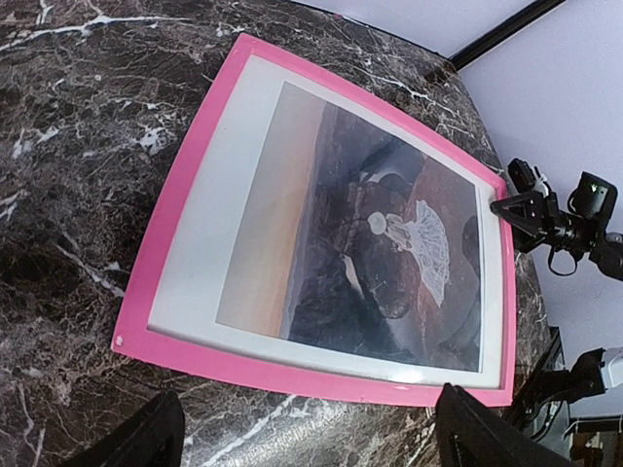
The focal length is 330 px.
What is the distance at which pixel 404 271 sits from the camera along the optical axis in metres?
0.332

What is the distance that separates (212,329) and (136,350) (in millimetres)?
58

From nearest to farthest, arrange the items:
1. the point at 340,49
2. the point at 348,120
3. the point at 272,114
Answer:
the point at 272,114, the point at 348,120, the point at 340,49

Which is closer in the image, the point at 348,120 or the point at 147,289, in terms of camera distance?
the point at 147,289

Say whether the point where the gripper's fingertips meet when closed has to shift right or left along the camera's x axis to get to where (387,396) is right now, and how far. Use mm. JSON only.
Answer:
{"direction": "right", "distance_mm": 78}

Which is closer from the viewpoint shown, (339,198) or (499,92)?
(339,198)

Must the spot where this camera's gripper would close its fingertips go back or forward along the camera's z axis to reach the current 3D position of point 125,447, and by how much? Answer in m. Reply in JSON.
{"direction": "back", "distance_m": 0.034}

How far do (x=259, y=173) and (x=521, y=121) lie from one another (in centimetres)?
70.8

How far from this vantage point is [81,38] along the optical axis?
0.774 feet

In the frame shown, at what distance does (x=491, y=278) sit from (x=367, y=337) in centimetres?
23.1

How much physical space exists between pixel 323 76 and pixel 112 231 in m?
0.280

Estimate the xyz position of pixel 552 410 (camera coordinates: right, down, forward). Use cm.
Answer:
(51.6, 36.2, 49.1)

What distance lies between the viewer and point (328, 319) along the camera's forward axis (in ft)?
0.912

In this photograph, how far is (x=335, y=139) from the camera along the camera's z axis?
33.9 centimetres

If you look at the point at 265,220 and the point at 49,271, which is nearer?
the point at 49,271

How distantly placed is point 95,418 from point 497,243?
0.518 metres

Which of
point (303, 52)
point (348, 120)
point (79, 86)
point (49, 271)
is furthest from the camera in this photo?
point (303, 52)

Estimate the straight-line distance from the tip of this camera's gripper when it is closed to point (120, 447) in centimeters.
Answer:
5.6

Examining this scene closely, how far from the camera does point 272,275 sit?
0.874 ft

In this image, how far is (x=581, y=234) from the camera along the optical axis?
38.8cm

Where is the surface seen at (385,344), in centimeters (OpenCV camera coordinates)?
(7.8, 10.3, 29.7)

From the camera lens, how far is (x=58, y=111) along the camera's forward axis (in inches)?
8.44

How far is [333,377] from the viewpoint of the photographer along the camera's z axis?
0.259m

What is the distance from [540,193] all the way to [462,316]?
0.231 metres

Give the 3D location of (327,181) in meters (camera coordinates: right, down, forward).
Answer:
(0.024, -0.052, 0.319)

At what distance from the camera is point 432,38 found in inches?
24.84

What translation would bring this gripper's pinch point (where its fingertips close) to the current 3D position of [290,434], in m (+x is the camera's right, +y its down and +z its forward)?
(-0.013, 0.113, 0.155)
